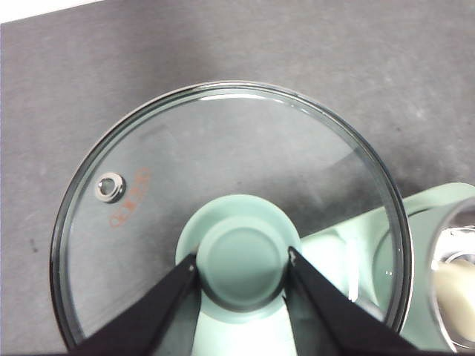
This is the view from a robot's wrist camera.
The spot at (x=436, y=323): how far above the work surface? about 14.2 cm
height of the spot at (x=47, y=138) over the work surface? about 0.0 cm
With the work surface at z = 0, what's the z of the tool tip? about 26.8 cm
